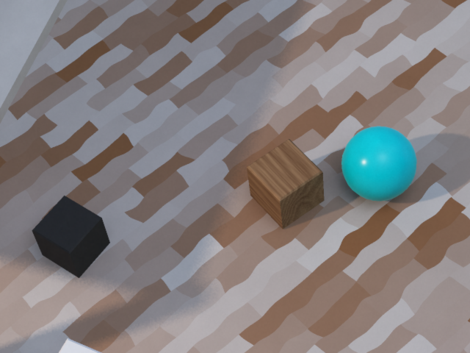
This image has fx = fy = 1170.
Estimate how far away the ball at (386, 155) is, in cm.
70.2
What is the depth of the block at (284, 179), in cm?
74.2
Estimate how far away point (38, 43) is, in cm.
83.4
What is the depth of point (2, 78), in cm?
81.3
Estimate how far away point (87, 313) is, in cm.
71.2
